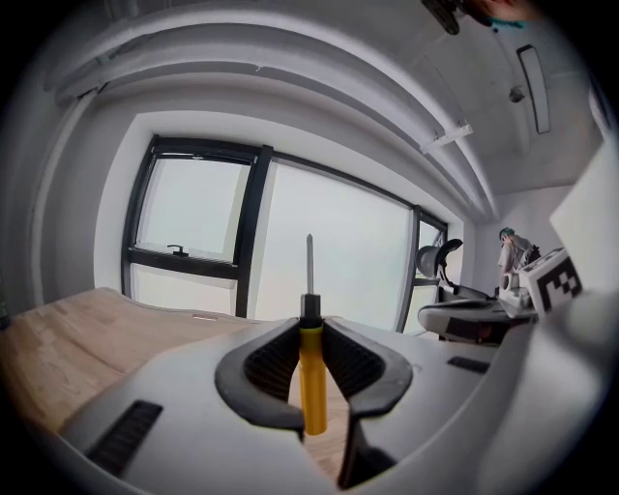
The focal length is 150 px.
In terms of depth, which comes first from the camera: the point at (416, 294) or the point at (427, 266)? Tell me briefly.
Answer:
Closer: the point at (427, 266)
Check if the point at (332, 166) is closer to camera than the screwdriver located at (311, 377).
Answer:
no
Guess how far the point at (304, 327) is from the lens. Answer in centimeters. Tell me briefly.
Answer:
9.8 cm.
